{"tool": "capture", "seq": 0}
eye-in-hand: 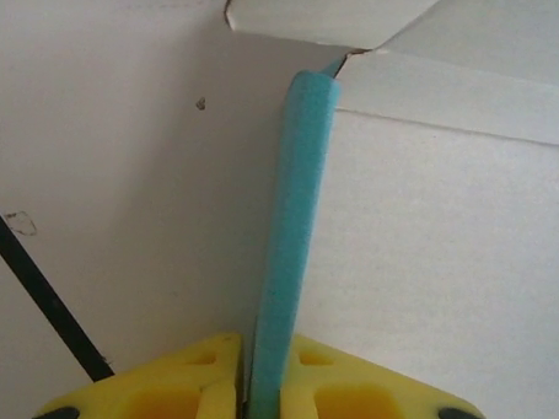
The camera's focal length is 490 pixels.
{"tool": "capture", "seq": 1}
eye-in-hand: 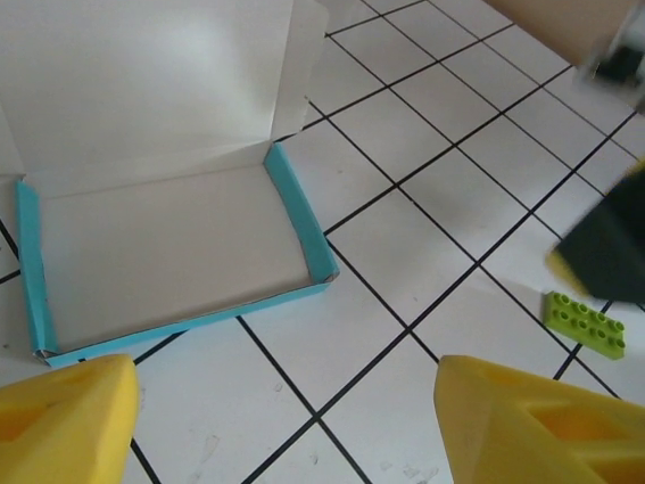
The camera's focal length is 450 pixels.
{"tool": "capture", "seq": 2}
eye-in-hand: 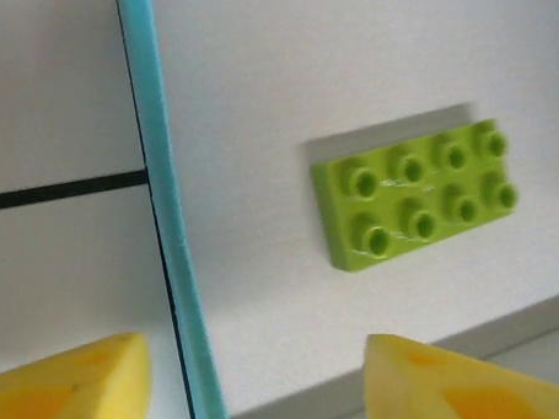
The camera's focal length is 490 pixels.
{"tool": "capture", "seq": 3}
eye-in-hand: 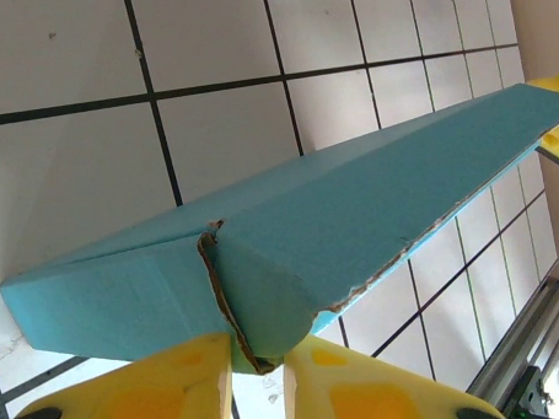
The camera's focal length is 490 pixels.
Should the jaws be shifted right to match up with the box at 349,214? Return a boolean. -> True
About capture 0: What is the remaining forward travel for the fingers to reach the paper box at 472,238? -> 2.3 centimeters.
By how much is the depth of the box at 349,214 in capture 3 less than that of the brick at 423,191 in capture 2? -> 4.4 centimeters.
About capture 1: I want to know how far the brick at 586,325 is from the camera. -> 36.4 centimeters.
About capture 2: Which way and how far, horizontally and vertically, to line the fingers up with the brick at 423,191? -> Right: 5.1 centimeters / up: 0.5 centimeters.
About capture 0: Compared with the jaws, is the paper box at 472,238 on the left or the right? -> Right.
